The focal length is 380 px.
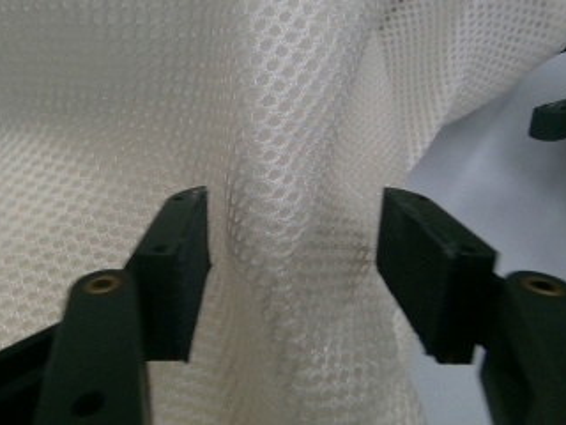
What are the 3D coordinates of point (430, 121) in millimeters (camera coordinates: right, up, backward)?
(74, 46, -198)

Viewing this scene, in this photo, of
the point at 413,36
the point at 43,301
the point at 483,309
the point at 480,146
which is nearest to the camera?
the point at 483,309

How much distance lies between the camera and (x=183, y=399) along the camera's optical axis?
0.448ft

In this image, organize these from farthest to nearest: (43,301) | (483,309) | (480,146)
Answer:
(480,146) > (43,301) > (483,309)

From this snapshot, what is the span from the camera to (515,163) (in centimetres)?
27.1

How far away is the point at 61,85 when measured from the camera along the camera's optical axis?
0.551 ft

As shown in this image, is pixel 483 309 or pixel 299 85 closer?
pixel 483 309

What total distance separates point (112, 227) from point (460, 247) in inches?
5.43

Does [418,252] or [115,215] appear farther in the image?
[115,215]

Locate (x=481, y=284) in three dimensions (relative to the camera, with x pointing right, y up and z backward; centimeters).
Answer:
(3.9, -1.4, -7.8)

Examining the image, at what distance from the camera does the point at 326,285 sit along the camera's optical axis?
0.342ft

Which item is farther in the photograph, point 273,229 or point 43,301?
point 43,301

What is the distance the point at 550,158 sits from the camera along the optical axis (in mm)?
283

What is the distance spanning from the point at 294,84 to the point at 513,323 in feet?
0.238

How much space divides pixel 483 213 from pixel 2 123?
27.2 cm

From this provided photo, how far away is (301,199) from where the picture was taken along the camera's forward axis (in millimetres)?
101

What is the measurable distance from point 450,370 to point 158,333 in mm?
181

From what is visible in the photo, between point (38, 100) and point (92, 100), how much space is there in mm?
29

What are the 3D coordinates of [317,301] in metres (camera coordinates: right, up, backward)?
(0.009, -0.023, -0.100)

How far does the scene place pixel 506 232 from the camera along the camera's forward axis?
0.246 metres

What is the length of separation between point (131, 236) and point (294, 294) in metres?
0.095

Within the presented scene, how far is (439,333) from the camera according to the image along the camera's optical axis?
3.16 inches

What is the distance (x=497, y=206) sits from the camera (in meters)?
0.253
